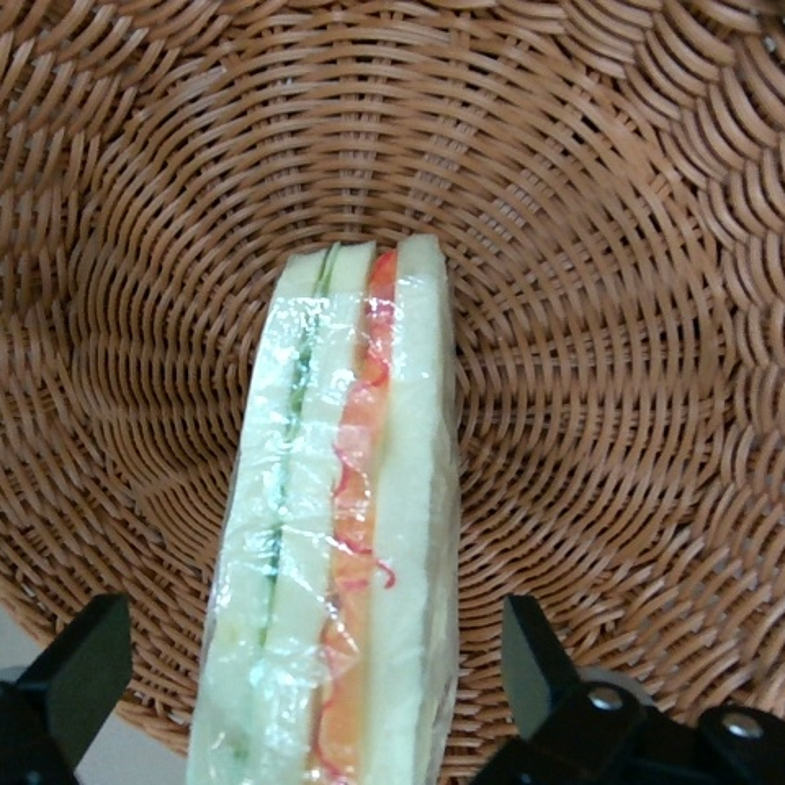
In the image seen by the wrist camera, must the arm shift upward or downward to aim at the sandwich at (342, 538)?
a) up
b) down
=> a) up
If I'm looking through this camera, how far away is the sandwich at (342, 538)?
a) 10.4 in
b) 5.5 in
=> b) 5.5 in
